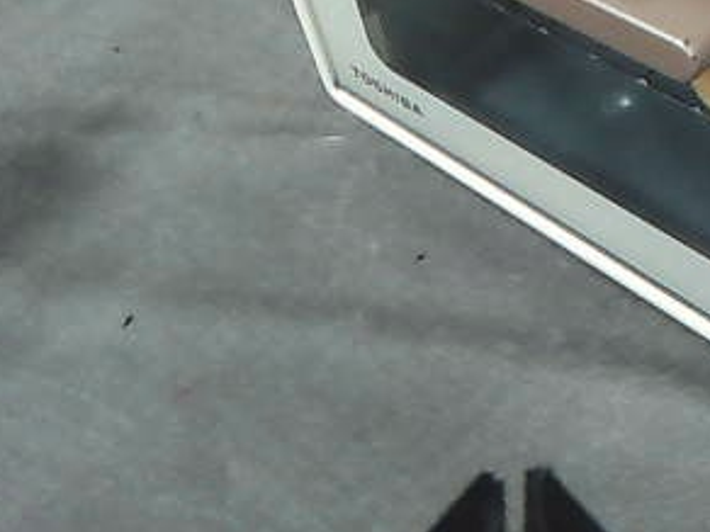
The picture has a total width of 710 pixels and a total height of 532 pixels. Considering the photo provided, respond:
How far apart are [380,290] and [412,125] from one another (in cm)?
7.2

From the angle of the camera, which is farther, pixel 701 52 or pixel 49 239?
pixel 49 239

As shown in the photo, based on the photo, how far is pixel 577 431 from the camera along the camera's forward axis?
399mm

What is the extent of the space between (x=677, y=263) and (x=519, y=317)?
0.08 metres

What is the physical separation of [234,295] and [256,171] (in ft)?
0.23

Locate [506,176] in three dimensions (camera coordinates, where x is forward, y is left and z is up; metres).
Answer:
(0.431, -0.060, 0.036)

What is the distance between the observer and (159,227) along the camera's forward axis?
51.0cm

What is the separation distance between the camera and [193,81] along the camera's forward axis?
0.56 metres

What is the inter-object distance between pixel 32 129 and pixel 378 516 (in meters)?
0.28

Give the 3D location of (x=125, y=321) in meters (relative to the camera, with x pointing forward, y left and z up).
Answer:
(0.481, 0.095, -0.023)

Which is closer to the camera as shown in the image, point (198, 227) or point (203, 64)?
point (198, 227)

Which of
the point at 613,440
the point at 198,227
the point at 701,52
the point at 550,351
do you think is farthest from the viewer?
the point at 198,227

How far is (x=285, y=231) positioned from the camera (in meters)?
0.49

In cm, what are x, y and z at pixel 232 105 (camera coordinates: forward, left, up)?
(54.7, 5.9, 7.9)

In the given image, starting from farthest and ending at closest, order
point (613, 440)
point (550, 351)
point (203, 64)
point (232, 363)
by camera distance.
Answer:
1. point (203, 64)
2. point (232, 363)
3. point (550, 351)
4. point (613, 440)

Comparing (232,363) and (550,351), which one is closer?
(550,351)

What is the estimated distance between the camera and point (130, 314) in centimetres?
48.3

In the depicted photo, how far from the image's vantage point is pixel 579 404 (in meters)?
0.41

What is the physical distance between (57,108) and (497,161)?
0.25 meters

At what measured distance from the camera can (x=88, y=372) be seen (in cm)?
46.9

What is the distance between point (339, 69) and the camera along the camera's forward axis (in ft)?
1.59

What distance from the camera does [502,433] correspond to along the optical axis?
0.41 m

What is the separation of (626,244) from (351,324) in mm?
122
